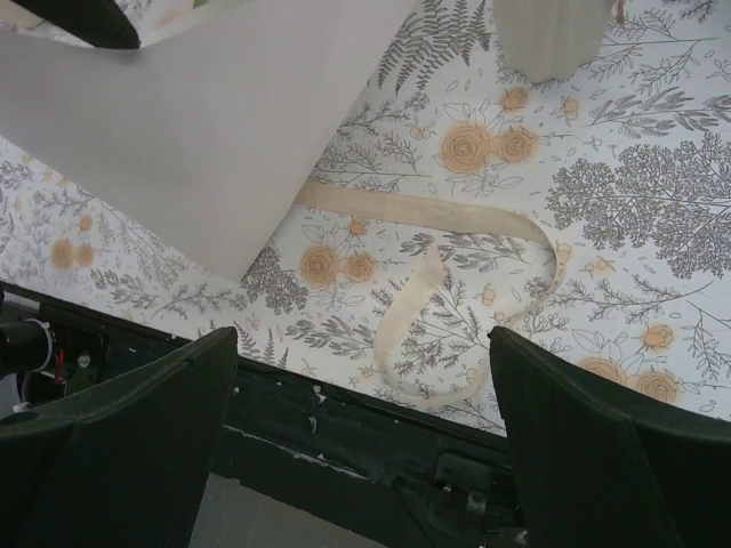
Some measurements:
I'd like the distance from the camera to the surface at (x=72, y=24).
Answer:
15.8 centimetres
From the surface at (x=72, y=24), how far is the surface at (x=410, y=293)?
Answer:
30.1 centimetres
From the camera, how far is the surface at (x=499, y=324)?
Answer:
37.7 centimetres
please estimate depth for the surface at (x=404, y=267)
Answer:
40.6 centimetres
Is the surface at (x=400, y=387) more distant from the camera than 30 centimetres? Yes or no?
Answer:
Yes
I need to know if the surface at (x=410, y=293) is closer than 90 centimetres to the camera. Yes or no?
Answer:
Yes
